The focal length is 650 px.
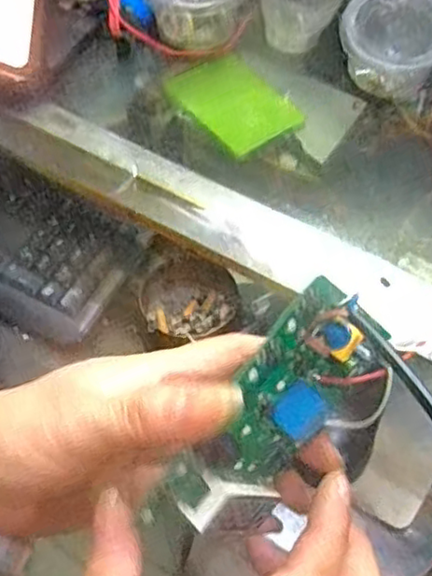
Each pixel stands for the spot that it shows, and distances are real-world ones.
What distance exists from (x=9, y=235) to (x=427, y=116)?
0.370m

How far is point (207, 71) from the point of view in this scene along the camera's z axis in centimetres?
55.4

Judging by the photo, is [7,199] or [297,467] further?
[7,199]

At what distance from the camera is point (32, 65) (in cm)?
48.7

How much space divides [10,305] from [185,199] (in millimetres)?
173

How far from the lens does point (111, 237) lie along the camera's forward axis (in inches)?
21.84

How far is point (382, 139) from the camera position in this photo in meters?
0.599

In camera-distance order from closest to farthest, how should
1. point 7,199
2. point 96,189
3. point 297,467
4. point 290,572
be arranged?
point 290,572
point 297,467
point 96,189
point 7,199

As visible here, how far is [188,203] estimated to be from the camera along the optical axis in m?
0.454

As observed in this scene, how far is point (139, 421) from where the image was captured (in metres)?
0.225

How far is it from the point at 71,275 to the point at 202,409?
345 mm

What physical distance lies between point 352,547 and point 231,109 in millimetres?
373

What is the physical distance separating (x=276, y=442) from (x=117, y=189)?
0.240 metres

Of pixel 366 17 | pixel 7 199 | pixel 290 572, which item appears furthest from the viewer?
pixel 7 199

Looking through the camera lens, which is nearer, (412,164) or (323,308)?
(323,308)

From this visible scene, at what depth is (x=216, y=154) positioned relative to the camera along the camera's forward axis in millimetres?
524

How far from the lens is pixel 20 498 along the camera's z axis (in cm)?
26.0

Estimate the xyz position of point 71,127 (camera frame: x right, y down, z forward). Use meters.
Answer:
(-0.103, -0.113, 0.484)

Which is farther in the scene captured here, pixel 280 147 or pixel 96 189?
pixel 280 147

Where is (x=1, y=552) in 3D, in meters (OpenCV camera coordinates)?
(-0.160, 0.196, 0.469)

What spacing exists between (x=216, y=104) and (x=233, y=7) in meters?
0.071

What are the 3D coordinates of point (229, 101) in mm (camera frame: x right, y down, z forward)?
(11, -145, 536)

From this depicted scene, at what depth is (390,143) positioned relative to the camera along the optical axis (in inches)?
23.47
